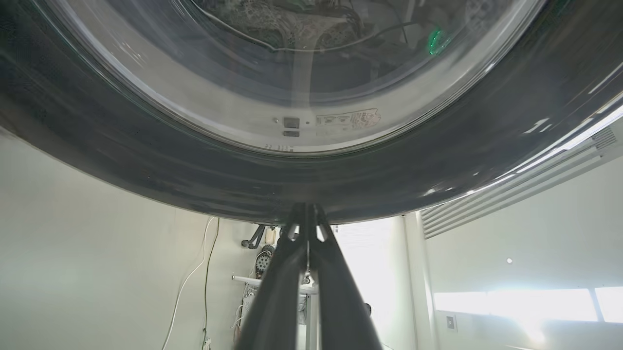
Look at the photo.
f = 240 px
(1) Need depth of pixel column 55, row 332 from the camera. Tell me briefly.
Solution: That's 45.1 cm.
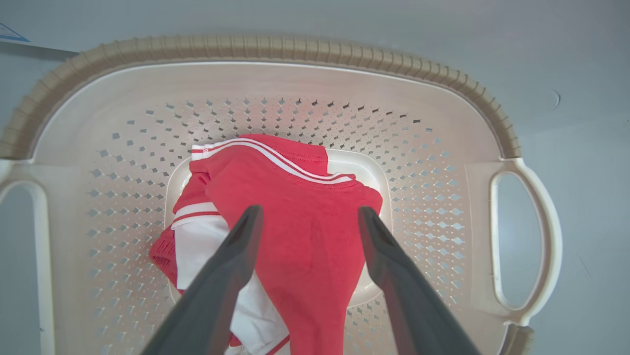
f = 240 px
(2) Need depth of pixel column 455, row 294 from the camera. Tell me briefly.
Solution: That's 16.2 cm.
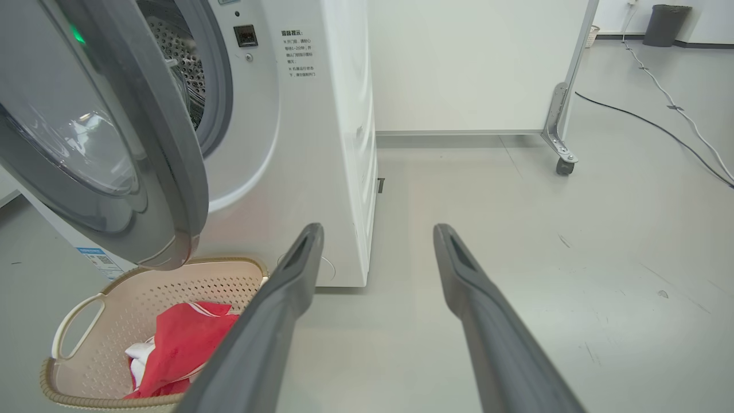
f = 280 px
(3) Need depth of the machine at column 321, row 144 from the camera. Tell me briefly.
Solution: That's 36.3 cm.
